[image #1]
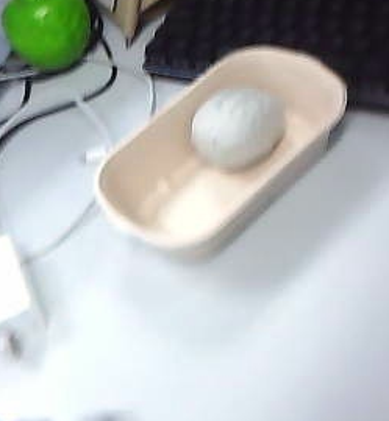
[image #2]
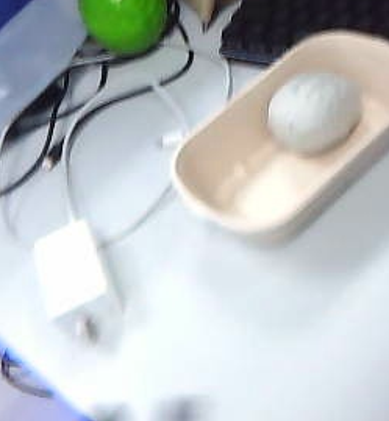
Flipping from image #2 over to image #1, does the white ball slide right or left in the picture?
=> Left.
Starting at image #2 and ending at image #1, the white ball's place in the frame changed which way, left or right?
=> Left.
